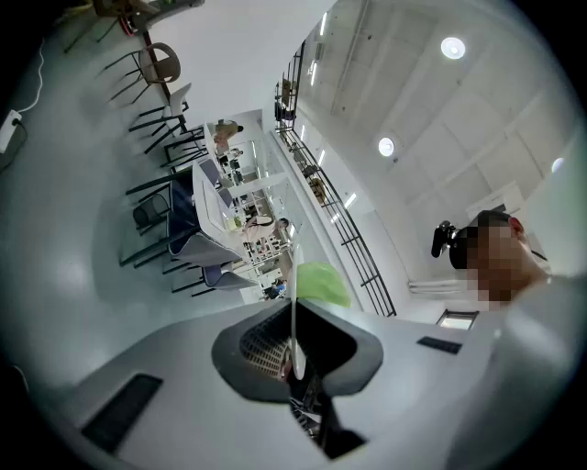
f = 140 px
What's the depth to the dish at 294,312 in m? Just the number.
0.08

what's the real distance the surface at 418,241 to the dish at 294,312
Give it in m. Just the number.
5.16

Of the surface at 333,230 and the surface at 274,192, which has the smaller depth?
surface at 333,230

